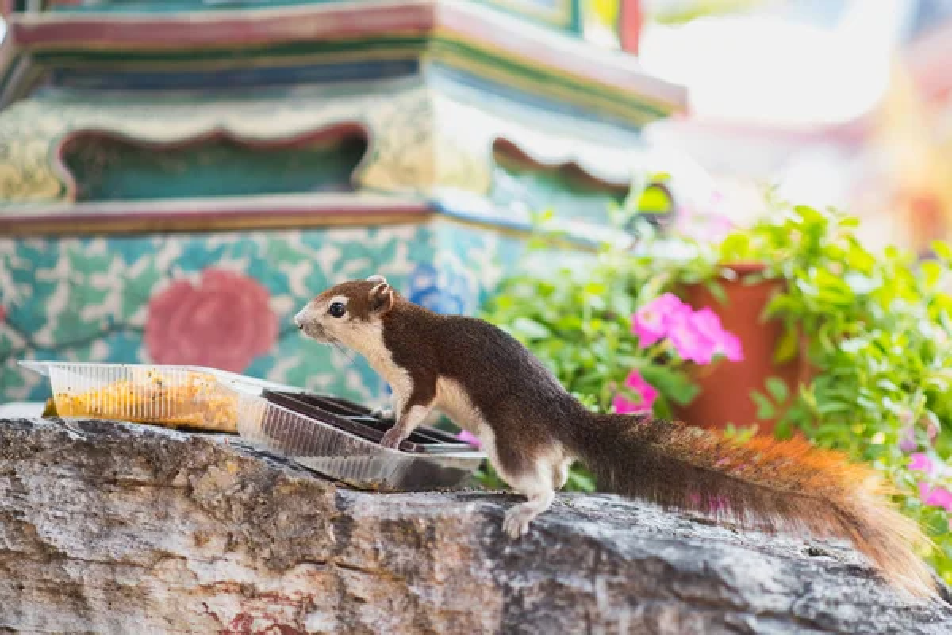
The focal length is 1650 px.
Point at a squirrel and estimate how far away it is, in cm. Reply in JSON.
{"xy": [603, 442], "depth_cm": 100.4}
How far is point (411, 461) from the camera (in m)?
1.047
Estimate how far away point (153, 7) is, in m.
1.477
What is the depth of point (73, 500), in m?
1.023
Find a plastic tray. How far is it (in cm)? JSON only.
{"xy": [148, 394], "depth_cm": 106.0}
